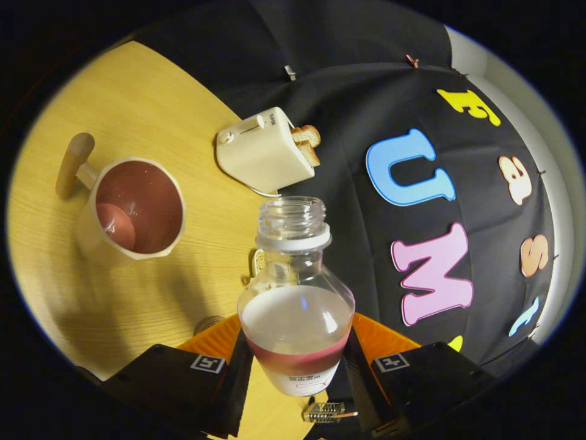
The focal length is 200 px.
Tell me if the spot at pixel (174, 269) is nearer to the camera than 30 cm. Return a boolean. True
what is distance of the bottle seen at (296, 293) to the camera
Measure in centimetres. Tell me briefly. 8.8 cm.
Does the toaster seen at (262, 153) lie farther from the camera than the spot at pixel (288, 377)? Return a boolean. True
